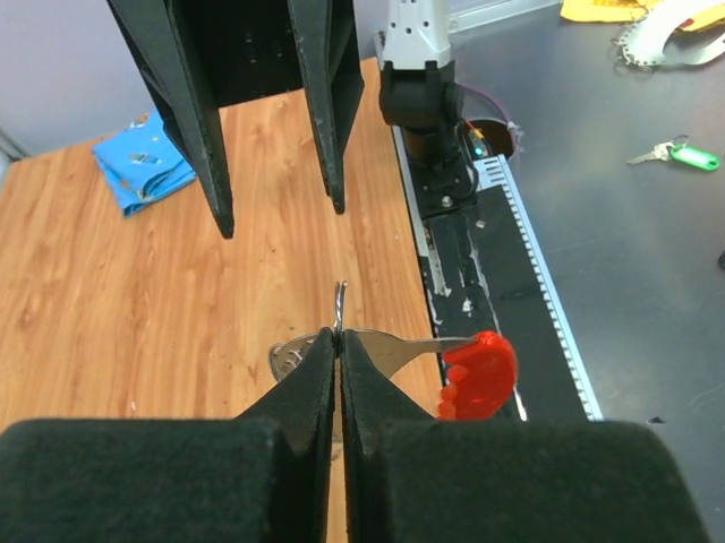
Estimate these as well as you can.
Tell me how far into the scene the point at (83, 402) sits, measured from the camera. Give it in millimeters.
Around 571mm.
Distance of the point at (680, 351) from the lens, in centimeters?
It's 45.7cm away.
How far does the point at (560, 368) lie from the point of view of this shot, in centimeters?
Looks like 47.1cm.
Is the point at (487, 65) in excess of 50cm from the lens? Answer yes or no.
yes
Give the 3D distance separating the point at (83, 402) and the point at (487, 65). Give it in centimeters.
Around 71.3cm, point to point.
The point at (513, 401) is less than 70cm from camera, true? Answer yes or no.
yes
